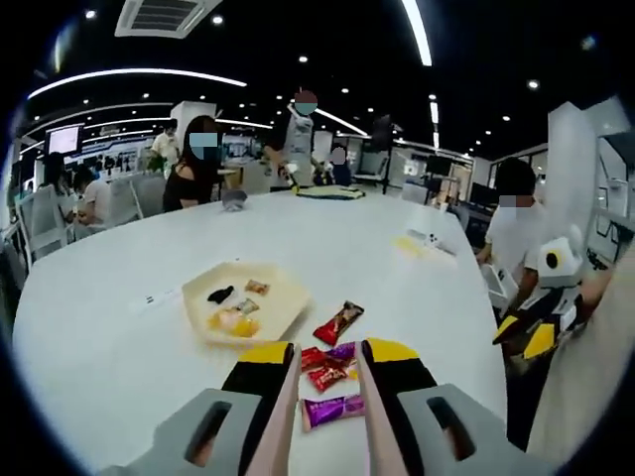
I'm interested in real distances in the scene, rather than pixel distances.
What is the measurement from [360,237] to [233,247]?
1.337 feet

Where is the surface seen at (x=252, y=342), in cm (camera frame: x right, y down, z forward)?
(-8.9, 12.3, 23.3)

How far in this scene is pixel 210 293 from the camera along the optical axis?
328 mm

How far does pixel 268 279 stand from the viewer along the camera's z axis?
0.390 m

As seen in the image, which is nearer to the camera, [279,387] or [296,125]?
[279,387]

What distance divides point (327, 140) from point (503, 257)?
558.4 centimetres

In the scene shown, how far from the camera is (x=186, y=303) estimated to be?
0.260 meters

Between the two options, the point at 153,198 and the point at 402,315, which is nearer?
the point at 402,315

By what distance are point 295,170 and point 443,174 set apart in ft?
10.052

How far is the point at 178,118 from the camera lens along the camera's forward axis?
3.571 metres

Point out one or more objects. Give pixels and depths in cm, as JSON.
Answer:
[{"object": "red pack", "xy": [325, 375], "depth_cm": 21.7}, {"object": "purple pack", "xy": [332, 408], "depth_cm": 17.0}, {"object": "red bar", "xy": [338, 322], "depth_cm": 30.4}, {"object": "label", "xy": [154, 296], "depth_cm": 29.0}, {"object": "beige tray", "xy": [288, 297], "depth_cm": 35.6}, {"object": "big white table", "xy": [326, 248], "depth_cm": 59.0}]

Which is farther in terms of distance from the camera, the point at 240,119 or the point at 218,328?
the point at 240,119

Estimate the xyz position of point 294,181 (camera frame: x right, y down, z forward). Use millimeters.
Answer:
(-206, -438, 1428)

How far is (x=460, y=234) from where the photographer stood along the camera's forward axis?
95.0cm

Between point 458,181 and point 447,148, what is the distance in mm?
1140

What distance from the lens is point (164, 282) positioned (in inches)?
13.14

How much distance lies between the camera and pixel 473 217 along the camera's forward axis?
2.446m

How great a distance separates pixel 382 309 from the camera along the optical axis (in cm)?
36.3
